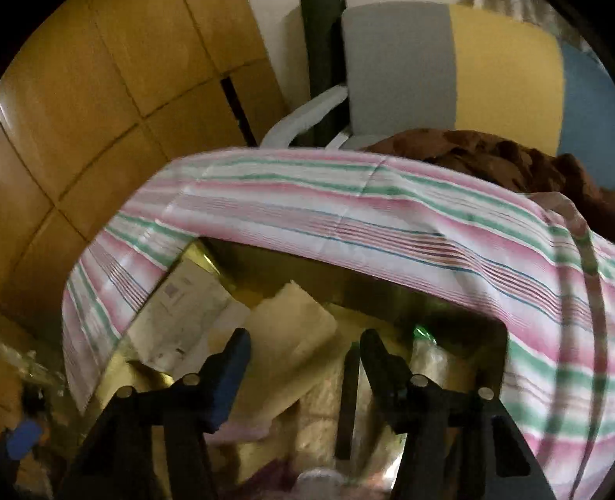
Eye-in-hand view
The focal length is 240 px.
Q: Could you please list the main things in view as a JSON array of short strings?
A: ["striped cloth", "open box", "crumpled tan item", "clear packets", "black gripper fingers", "chair", "dark brown fabric", "brown tiled panel"]
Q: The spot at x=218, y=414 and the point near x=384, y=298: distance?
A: They're about 12.1 cm apart.
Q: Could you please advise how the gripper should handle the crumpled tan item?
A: Grip it gently, then lift slowly
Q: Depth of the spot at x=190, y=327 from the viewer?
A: Close to 17.7 cm.
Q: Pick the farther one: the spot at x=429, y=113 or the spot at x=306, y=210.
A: The spot at x=429, y=113 is more distant.
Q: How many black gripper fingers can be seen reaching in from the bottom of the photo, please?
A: Two fingers
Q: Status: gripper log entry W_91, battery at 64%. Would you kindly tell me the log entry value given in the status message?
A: W_91
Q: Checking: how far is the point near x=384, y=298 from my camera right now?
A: 15.0 cm or so.
